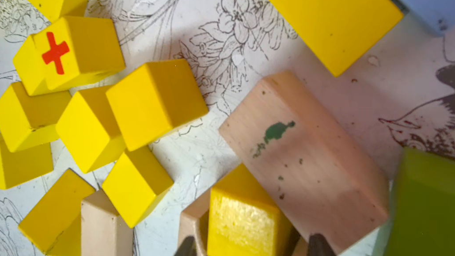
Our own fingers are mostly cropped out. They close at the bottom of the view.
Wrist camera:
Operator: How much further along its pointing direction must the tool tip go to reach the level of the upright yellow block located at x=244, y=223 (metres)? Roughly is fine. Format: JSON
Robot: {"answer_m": 0.02}
